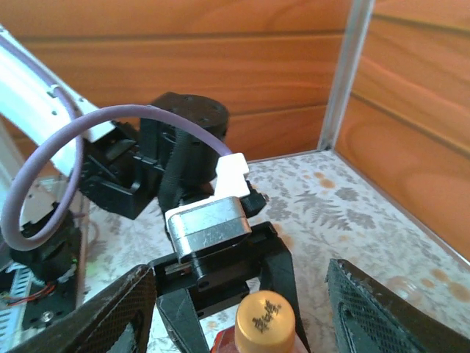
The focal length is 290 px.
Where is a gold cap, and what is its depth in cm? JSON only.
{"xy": [265, 325], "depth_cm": 13.4}
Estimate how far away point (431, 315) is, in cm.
48.2
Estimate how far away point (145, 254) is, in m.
0.561
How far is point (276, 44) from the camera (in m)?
0.730
